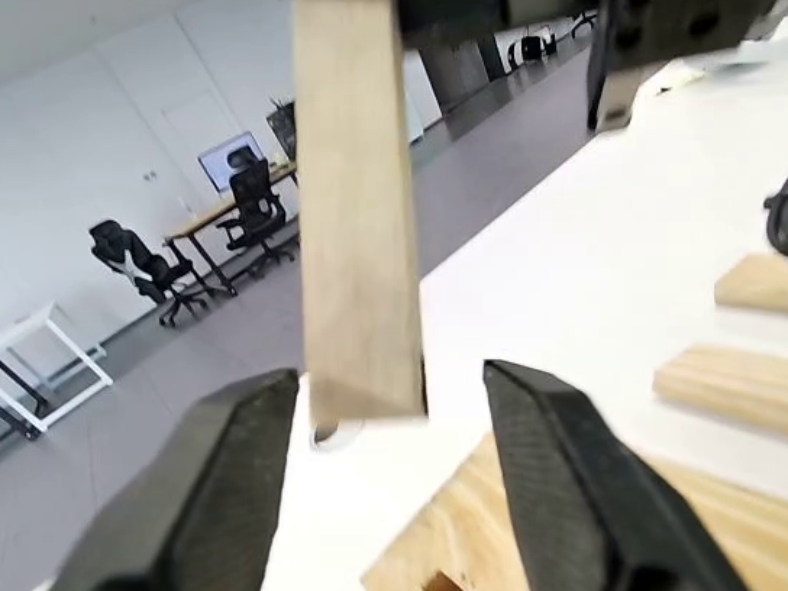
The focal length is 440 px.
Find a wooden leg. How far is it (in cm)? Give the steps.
Position in the image: (358, 203)
Edges: (302, 209), (412, 203)
Apparent size = √((412 - 302)² + (209 - 203)²) = 110 px
Physical size ≈ 2.7 cm
Distance = focal length · physical size / apparent size = 440 · 2.7 / 110 = 10.8 cm
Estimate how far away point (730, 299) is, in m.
0.317
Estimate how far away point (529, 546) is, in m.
0.078
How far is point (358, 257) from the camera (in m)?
0.105
